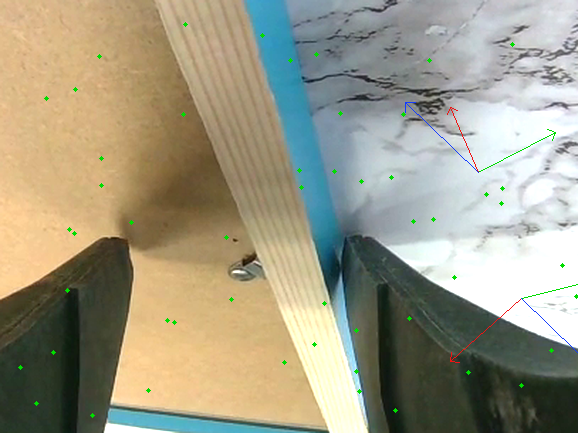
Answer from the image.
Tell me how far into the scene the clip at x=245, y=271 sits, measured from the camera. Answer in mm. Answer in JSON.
{"value_mm": 164}
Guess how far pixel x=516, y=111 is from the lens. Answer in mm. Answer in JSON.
{"value_mm": 113}
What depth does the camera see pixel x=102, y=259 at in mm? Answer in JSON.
{"value_mm": 122}
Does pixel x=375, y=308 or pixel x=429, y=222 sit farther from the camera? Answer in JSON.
{"value": "pixel x=429, y=222"}
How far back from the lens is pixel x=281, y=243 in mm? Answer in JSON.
{"value_mm": 131}
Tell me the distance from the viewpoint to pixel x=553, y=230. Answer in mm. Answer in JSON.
{"value_mm": 140}
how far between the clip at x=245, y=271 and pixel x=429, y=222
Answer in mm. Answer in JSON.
{"value_mm": 54}
